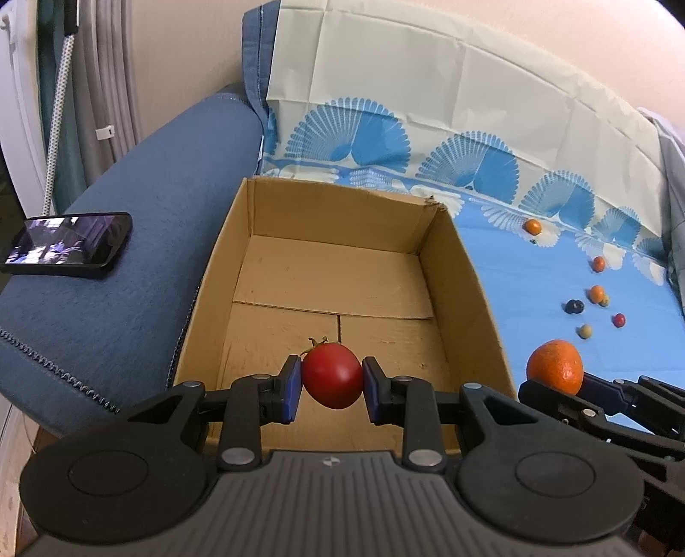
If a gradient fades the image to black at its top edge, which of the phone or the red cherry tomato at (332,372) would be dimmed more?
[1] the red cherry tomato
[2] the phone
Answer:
2
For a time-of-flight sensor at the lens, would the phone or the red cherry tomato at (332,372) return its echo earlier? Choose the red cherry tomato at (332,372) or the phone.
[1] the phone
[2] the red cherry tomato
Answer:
2
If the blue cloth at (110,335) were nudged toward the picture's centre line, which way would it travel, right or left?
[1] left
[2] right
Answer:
2
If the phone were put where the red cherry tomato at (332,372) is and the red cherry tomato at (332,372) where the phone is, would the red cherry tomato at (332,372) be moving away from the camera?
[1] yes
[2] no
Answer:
1
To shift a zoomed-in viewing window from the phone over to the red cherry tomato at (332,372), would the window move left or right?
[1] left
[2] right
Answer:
2
